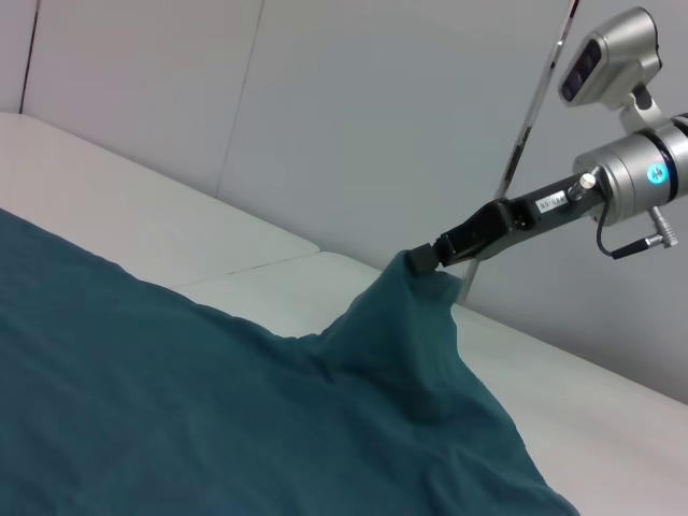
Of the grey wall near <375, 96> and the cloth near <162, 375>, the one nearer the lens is the cloth.
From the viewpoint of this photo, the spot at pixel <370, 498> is 0.376 m away.
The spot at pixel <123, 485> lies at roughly 0.326 m from the camera.
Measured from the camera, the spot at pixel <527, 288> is 0.798 m away.
